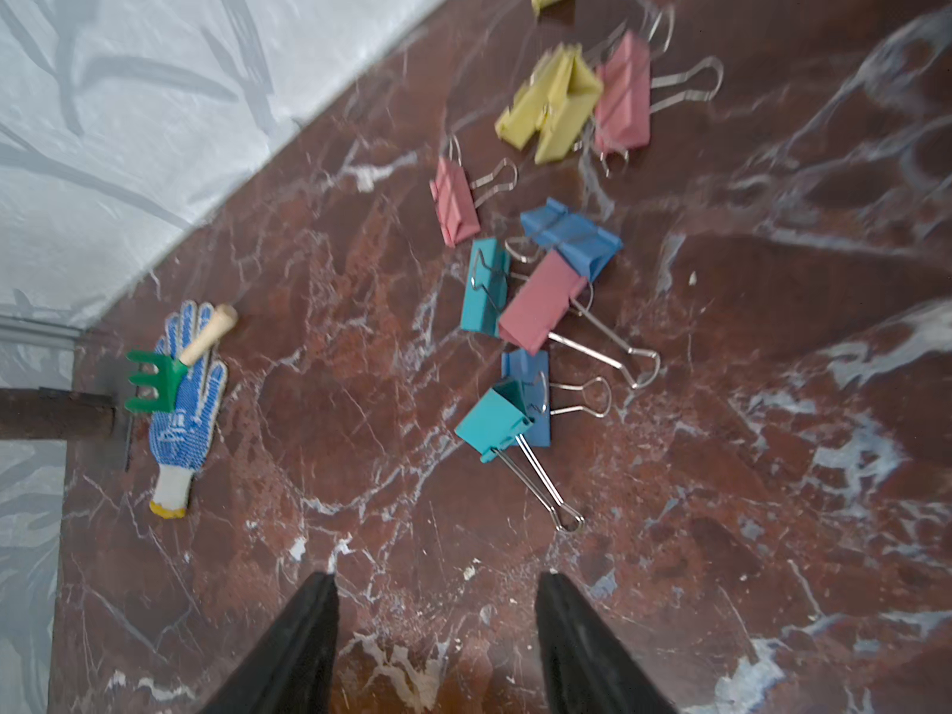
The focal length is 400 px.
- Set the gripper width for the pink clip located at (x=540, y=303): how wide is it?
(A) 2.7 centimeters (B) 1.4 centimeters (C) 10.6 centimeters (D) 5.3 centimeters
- (A) 2.7 centimeters
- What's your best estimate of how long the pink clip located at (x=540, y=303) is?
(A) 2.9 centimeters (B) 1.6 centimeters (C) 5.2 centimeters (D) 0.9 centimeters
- (C) 5.2 centimeters
